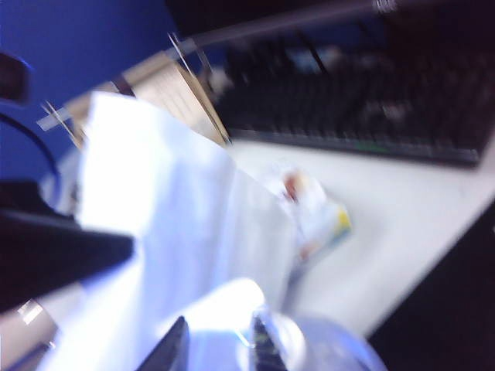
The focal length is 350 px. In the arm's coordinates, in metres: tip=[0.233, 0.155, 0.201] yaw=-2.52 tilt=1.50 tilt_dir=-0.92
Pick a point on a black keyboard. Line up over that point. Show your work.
Black keyboard: pixel (425, 107)
Spot straight below the gripper: below the image
Offset right in the image ≈ 0.147 m
Offset up in the image ≈ 0.291 m
Image right, in the arm's axes = (cos(yaw), sin(yaw)) = (cos(-2.52), sin(-2.52)) = (-0.813, -0.582)
Image up, in the arm's axes = (-sin(yaw), cos(yaw)) = (0.582, -0.813)
Move = offset right × image right + offset up × image up = 0.147 × (-0.813, -0.582) + 0.291 × (0.582, -0.813) = (0.050, -0.322) m
New position = tip + move = (0.233, 0.155) + (0.050, -0.322) = (0.283, -0.167) m
Distance to move = √(0.050² + (-0.322)²) = 0.326 m
Lined up before the move (within 0.02 m)? 0.326 ≥ 0.02, so no
